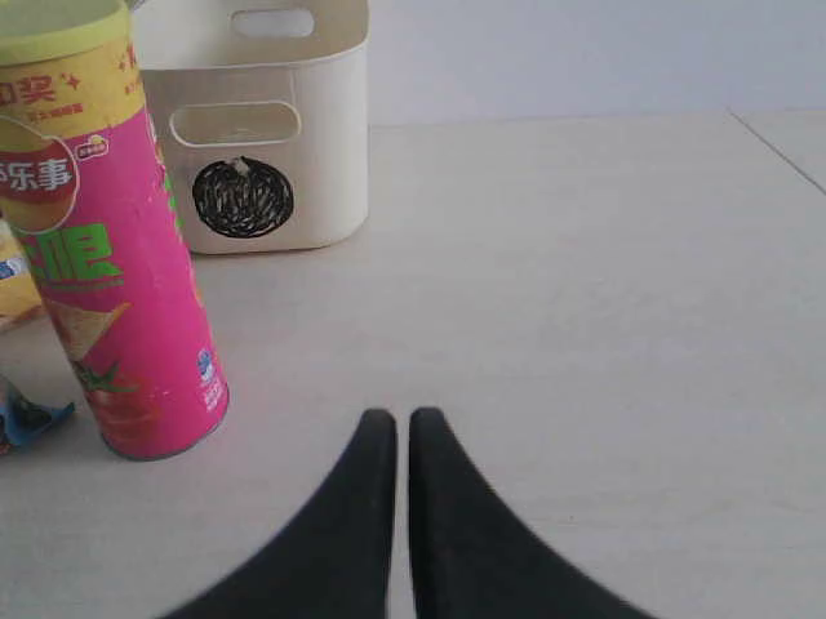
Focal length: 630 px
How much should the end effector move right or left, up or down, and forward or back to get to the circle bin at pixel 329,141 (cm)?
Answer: Head 4.9 centimetres left, 1.3 centimetres up and 32.6 centimetres forward.
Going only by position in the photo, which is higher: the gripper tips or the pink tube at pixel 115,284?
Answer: The pink tube at pixel 115,284 is higher in the photo.
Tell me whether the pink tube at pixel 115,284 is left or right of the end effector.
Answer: Left for the pink tube at pixel 115,284.
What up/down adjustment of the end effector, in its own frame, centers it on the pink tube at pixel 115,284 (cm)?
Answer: The up/down move of the end effector in its own frame that lines it up with the pink tube at pixel 115,284 is 2.1 centimetres down.
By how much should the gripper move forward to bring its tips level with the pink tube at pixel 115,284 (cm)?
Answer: 14.8 centimetres in the pointing direction.
